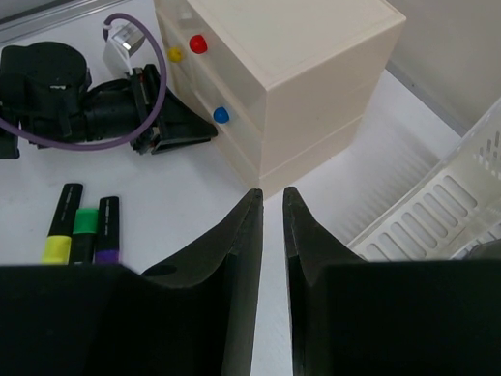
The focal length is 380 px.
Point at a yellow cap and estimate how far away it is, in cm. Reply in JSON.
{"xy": [56, 252], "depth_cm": 44.1}
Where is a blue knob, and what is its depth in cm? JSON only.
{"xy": [221, 117], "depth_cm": 43.4}
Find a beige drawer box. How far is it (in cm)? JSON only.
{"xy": [299, 40], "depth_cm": 34.3}
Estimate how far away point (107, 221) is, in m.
0.465
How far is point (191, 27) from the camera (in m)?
0.387
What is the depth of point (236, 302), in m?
0.079
